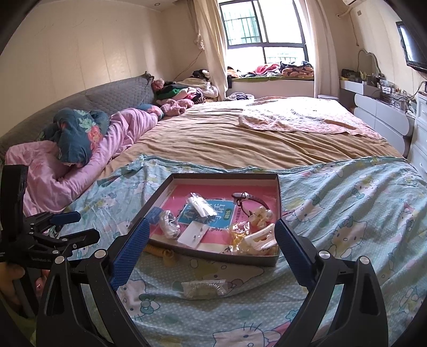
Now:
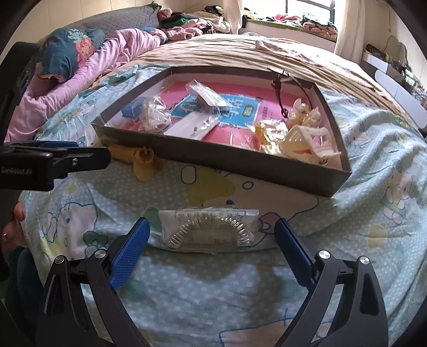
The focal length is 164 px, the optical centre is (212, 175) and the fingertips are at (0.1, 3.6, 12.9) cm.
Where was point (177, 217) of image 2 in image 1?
[190, 285]
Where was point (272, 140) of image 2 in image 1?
[237, 241]
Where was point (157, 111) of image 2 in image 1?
[171, 224]
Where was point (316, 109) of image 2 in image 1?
[269, 208]
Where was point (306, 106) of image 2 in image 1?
[263, 207]
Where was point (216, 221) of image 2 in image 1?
[207, 285]
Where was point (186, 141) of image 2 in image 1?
[190, 249]
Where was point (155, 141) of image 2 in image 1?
[173, 247]
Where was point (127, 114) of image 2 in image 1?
[150, 221]
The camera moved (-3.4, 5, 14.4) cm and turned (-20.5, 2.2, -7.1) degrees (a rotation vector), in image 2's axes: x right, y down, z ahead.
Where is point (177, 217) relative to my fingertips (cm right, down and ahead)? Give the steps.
In image 1: (190, 285)
Lens distortion: too large to triangulate
Estimated depth ~ 11.0 cm
Right of the camera = (x - centre x) * depth / focal length = (177 - 212) * 11.0 / 164 = -2.3 cm
Down from the camera = (y - centre y) * depth / focal length = (217 - 175) * 11.0 / 164 = 2.8 cm
From the fingertips = (right, down, depth) - fingertips = (-2.3, 2.8, 11.0) - (0.1, 3.6, 12.9) = (-2.4, -0.8, -1.9) cm
Would closing now pinch that exact spot? maybe
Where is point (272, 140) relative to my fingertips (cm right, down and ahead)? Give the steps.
In image 1: (237, 241)
Lens distortion: small
With the camera's turn undone = (237, 241) rotated by (20.5, -2.2, 7.1) degrees = (225, 181)
Parallax in x = 225 - 272 = -47 px
Pixels from centre = 225 - 212 = 13 px
Depth = (focal length * move right - pixels from centre * move ahead) / parallax = (164 * (-3.4) - 13 * 14.4) / (-47) = (-557.6 - 187.2) / (-47) = -744.8 / (-47) = 15.8 cm
Right of the camera ~ 6.3 cm
Down from the camera ~ -3.7 cm
From the fingertips = (right, down, depth) - fingertips = (6.3, -3.7, 15.8) - (0.1, 3.6, 12.9) = (6.2, -7.3, 2.9) cm
Would closing now pinch that exact spot? no
